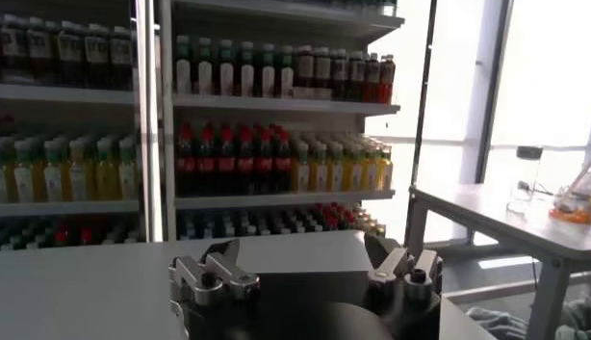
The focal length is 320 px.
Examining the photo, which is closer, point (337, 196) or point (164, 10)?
point (164, 10)

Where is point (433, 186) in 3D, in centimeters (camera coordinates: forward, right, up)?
(119.8, 52.6, -6.2)

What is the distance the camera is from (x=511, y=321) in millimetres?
1134

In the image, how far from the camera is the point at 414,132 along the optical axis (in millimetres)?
1957

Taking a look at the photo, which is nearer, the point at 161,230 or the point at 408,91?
the point at 161,230

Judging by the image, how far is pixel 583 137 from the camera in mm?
2590

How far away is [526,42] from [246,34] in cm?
207.3

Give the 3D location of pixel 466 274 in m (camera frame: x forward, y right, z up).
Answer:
(2.129, 1.164, -0.708)

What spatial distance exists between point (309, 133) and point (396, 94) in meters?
0.641

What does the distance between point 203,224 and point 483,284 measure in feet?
5.883

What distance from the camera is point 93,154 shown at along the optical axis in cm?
106.8

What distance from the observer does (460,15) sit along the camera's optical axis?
6.582 ft

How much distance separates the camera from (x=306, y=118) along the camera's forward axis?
5.155 ft

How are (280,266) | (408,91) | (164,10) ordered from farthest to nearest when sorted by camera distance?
(408,91), (164,10), (280,266)

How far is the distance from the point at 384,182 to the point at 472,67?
1345 mm

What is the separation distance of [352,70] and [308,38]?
33.8 centimetres

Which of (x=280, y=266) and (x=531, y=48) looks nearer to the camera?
(x=280, y=266)

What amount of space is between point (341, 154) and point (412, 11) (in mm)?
1108

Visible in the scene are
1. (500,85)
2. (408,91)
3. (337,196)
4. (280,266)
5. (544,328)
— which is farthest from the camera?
(500,85)

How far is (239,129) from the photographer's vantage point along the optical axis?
1.209m

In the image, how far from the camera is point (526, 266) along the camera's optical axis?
2266mm

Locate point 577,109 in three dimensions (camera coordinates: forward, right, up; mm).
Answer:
(2507, 2252, 485)

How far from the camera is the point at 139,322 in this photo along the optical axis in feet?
1.267
